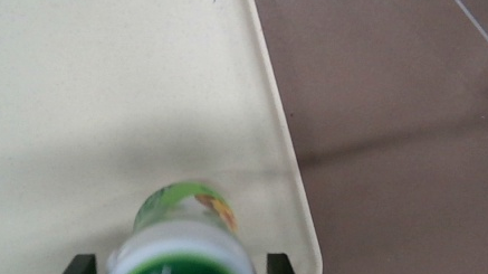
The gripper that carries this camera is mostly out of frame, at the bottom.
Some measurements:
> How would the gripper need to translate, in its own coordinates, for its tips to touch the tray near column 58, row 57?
That's 7.3cm left, 7.7cm up and 8.5cm forward.
